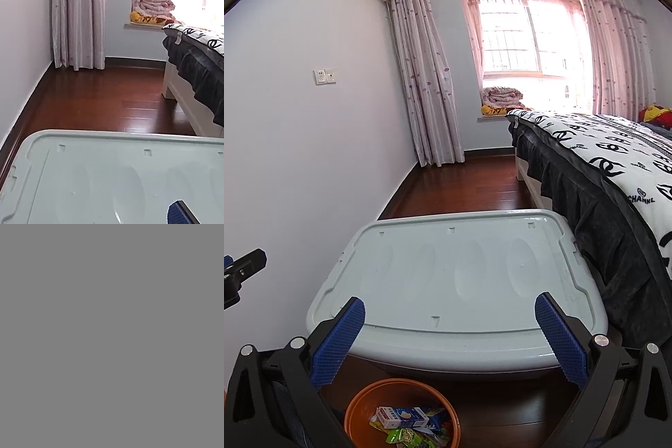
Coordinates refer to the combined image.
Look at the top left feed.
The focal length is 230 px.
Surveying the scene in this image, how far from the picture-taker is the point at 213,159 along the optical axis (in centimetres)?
58.0

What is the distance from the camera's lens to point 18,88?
3.914 feet

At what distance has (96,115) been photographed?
1452mm

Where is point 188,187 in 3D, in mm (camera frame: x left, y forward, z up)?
(-180, 490, -167)

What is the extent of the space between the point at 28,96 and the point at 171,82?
3.184 ft

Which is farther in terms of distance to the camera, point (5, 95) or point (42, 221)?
point (5, 95)

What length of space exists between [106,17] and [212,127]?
1515mm

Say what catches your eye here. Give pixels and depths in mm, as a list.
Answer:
- grey storage box [134, 201]: 448 mm

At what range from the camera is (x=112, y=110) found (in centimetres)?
151.4

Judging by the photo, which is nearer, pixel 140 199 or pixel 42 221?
pixel 42 221

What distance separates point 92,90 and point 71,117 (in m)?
0.42

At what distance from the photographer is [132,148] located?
0.60 m

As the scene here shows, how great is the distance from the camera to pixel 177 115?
60.13 inches

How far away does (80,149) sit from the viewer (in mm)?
579

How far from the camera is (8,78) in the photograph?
3.452 feet

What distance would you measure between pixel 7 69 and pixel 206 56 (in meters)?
0.95

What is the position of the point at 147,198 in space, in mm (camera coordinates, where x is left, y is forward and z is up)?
(-77, 455, -178)
